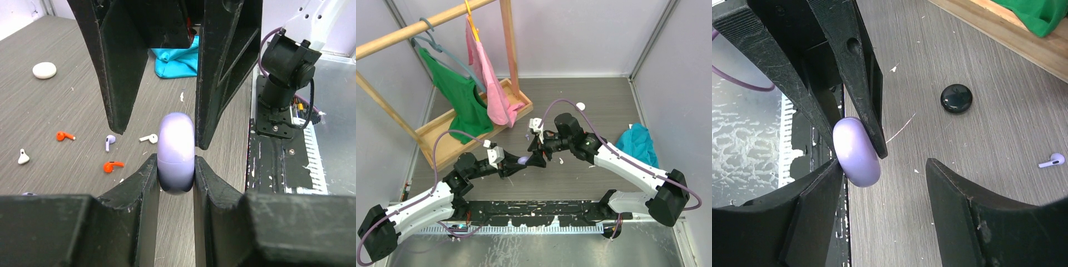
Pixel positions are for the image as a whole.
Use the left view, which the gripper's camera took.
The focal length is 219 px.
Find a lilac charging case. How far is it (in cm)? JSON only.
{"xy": [177, 147], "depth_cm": 11.1}
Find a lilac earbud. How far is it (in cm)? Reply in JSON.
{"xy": [110, 142], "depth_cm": 38.8}
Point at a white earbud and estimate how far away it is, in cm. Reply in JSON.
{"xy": [149, 138], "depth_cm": 39.6}
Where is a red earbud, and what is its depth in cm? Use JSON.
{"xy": [111, 164], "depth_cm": 35.2}
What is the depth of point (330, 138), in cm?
42.7
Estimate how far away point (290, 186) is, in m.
0.351
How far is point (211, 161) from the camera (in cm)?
37.9
